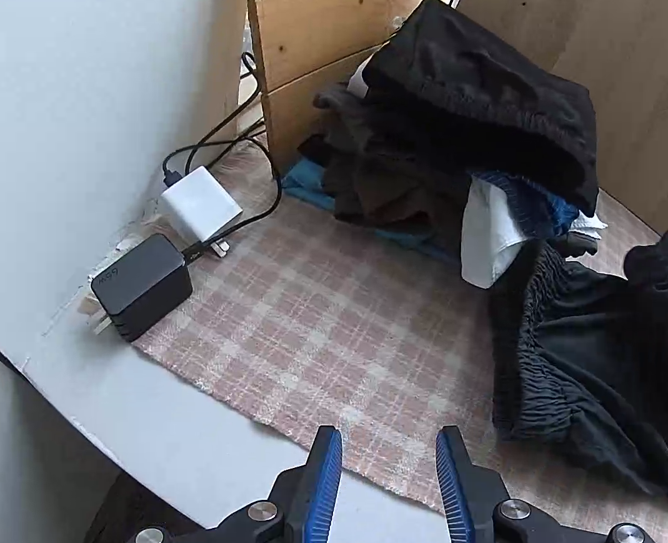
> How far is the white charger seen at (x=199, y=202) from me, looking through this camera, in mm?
about 274 millimeters
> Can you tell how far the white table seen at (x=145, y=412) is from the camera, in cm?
about 21.0 centimeters
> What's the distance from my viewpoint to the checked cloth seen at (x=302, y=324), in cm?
about 26.5 centimeters
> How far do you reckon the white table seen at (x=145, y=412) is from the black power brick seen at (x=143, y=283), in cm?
about 8.0 centimeters
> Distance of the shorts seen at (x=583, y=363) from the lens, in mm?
about 249 millimeters
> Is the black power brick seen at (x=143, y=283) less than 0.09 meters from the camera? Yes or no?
no
